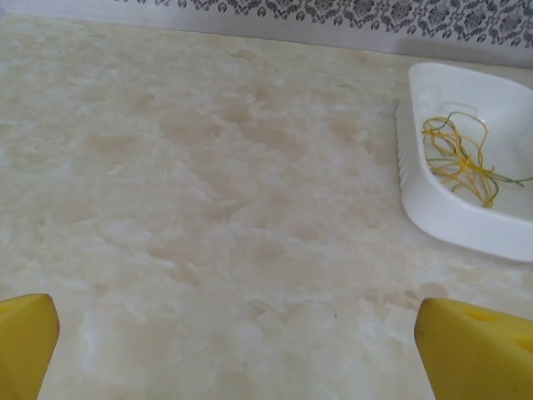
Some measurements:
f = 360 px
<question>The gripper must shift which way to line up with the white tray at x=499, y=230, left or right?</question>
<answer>Right.</answer>
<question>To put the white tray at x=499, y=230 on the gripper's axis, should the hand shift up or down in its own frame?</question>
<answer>Down.</answer>
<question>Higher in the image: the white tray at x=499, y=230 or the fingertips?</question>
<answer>The white tray at x=499, y=230.</answer>
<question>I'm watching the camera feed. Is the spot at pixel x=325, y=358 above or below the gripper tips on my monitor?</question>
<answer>Below.</answer>
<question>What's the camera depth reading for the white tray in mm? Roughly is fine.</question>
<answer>295 mm.</answer>
